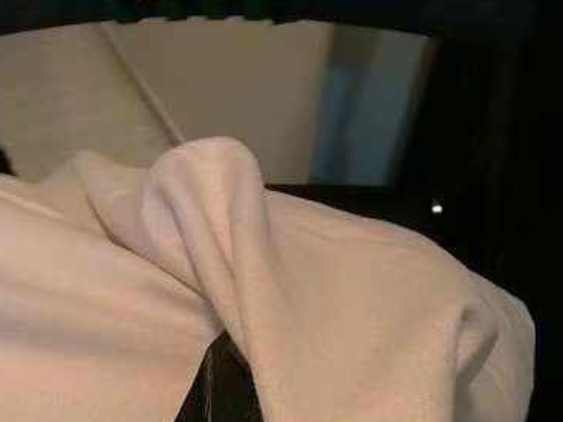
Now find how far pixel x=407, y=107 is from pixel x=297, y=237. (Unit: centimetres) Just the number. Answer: 78.3
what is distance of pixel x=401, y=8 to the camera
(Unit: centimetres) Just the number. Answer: 45.7
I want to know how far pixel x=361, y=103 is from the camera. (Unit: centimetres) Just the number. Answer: 84.7
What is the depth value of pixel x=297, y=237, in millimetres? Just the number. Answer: 118
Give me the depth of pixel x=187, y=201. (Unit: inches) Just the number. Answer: 4.6
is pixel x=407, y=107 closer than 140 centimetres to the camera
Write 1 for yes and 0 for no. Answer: 1
